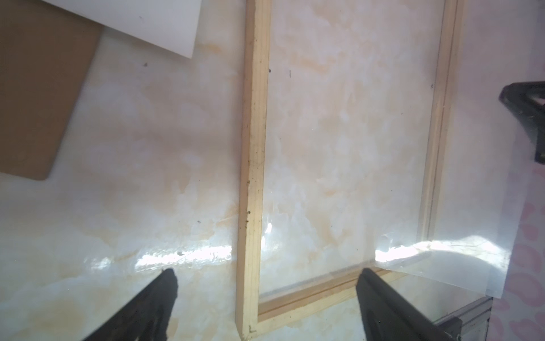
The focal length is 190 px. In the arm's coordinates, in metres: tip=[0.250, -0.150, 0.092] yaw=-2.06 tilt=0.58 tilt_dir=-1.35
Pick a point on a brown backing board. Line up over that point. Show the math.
Brown backing board: at (48, 39)
Where the gripper would land: (220, 222)
Gap right in the picture ~ -0.100 m
Gap up in the picture ~ 0.121 m
Picture right, in the arm's axes = (cos(yaw), sin(yaw)) = (cos(-2.06), sin(-2.06)) = (-0.470, -0.883)
Picture up, in the arm's axes = (-sin(yaw), cos(yaw)) = (0.883, -0.470)
Move = gap right * picture right + gap up * picture up = -0.100 * (-0.470, -0.883) + 0.121 * (0.883, -0.470) = (0.154, 0.031) m
Target = tip + move = (0.250, -0.150) + (0.154, 0.031) = (0.404, -0.119) m
Distance to move = sqrt(0.154**2 + 0.031**2) = 0.157 m
Lined up to begin with (within 0.02 m)? 0.157 >= 0.02, so no
